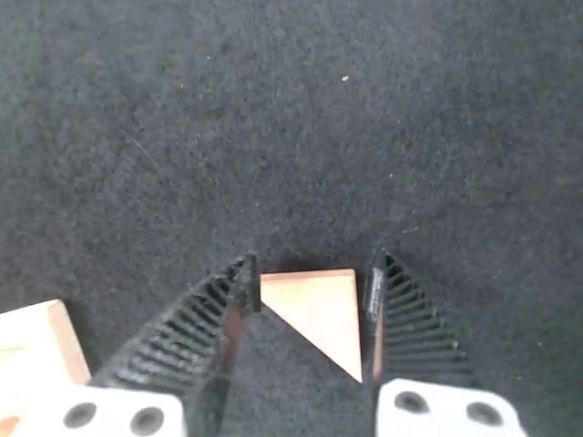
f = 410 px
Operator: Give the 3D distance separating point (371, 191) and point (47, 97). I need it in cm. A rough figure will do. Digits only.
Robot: 11
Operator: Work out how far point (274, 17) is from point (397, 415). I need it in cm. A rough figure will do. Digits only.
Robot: 11
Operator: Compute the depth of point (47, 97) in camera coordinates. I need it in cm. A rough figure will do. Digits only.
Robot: 13
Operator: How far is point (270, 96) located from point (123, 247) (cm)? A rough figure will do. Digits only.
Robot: 7
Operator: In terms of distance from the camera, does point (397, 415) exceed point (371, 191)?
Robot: Nope.
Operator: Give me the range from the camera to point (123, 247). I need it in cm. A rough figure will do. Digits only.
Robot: 14
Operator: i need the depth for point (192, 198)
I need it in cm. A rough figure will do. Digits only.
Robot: 13
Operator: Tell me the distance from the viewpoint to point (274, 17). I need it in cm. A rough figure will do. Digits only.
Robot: 12
